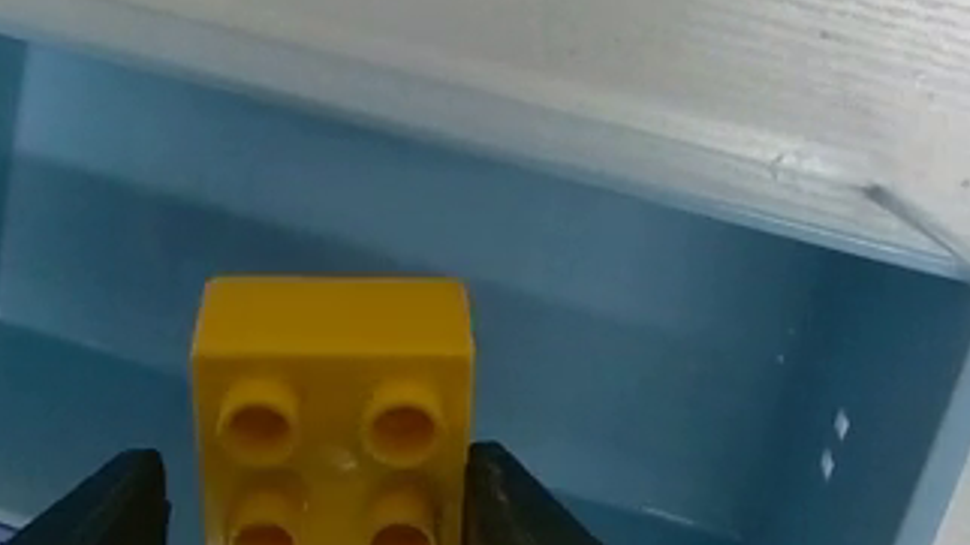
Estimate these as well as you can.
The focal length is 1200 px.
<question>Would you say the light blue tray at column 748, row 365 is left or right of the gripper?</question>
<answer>The light blue tray at column 748, row 365 is positioned to the gripper's right.</answer>
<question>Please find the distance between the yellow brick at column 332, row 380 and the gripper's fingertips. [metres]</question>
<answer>The separation between the fingertips and the yellow brick at column 332, row 380 measures 0.018 m.</answer>
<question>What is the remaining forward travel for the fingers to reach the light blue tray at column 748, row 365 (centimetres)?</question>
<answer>Along the gripper's pointing direction, the light blue tray at column 748, row 365 lies ahead of the fingertips by 4.9 cm.</answer>
